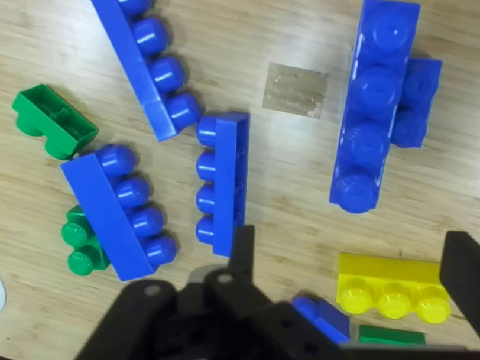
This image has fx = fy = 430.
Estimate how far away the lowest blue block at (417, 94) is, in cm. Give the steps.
Physical span ≈ 6.1 cm
Edge pixels: (405, 148), (426, 58)
Span in pixels = √((426 − 405)² + (148 − 58)²) = 92 px
Depth = focal length × physical span ÷ span in pixels = 430 × 6.1 ÷ 92 = 28.5 cm
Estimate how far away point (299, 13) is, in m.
0.34
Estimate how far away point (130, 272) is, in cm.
41.7
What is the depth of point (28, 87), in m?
0.40
